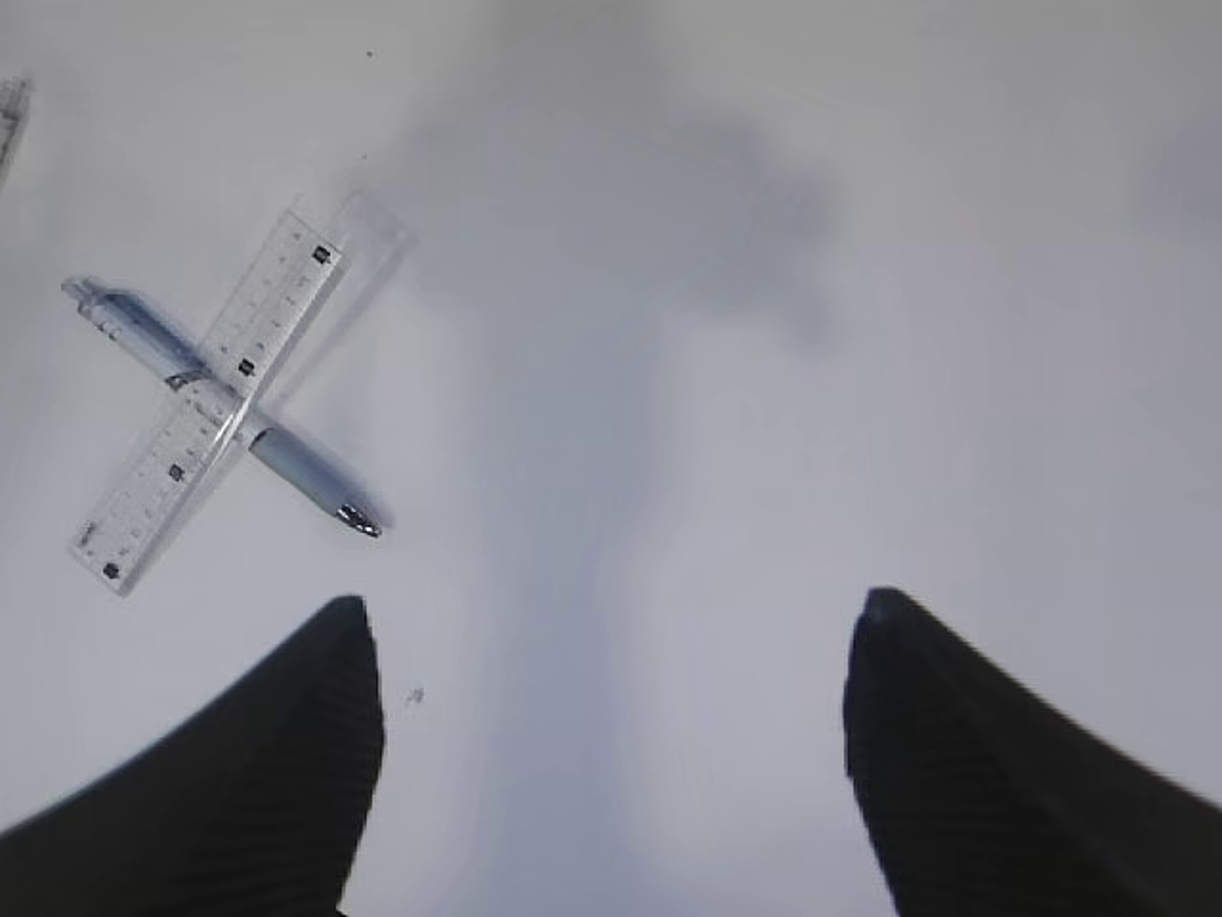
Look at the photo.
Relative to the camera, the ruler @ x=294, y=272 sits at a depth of 32 cm.
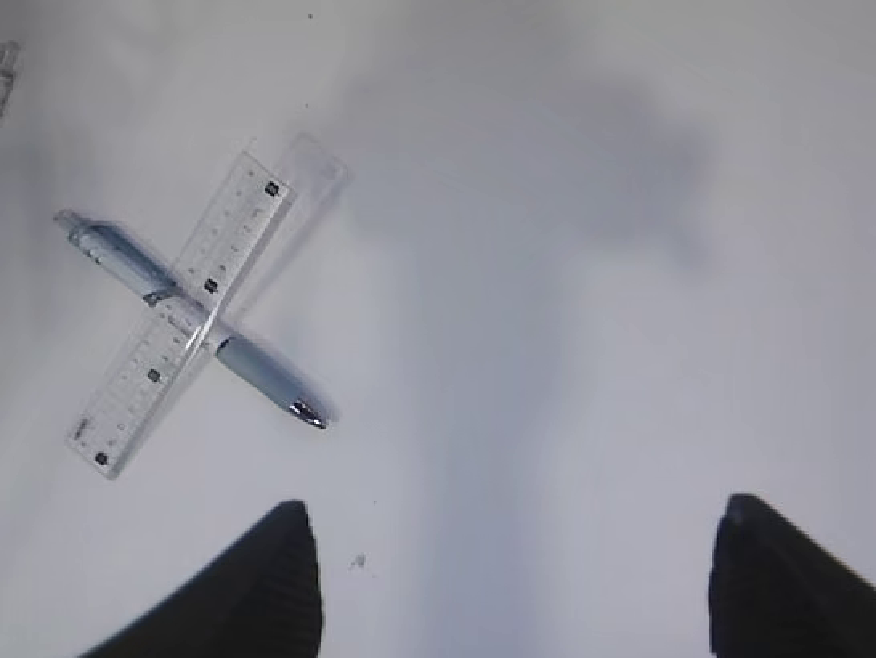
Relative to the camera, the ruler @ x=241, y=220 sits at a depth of 32 cm.
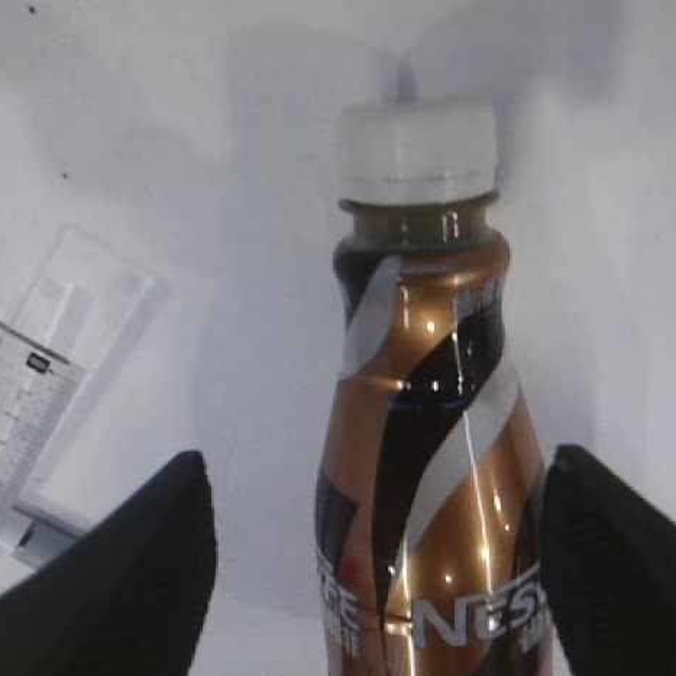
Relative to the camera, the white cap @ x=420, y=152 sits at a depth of 13 cm.
